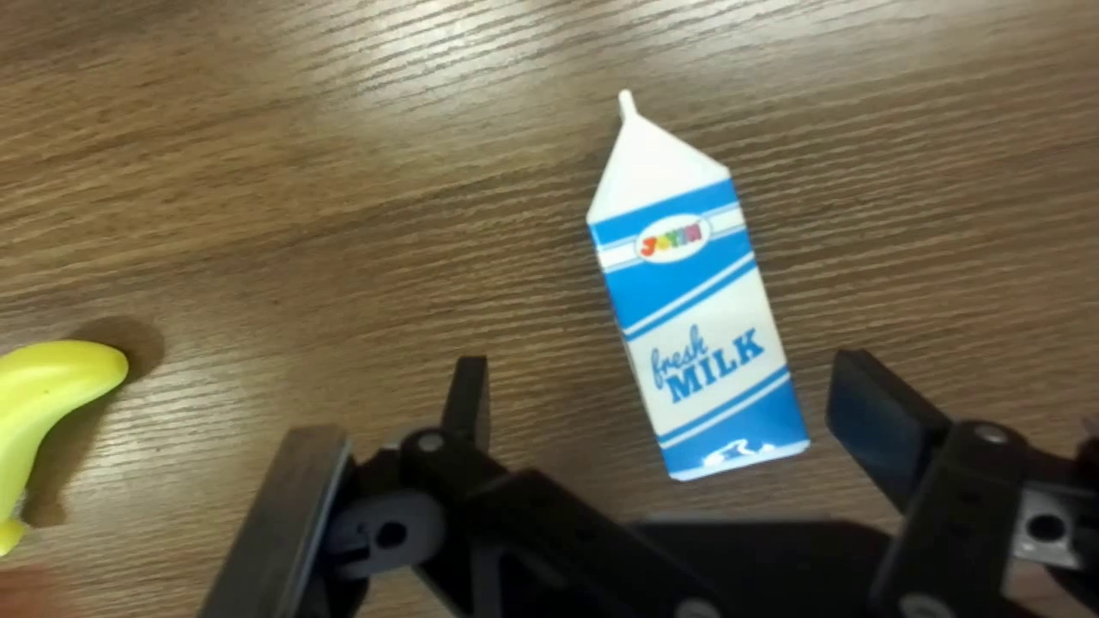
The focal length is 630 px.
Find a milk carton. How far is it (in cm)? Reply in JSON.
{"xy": [665, 217], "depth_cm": 16.4}
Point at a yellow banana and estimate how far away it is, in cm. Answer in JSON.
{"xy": [58, 374], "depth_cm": 22.2}
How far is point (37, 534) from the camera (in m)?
0.262
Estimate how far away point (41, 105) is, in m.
0.229
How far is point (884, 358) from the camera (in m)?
0.212
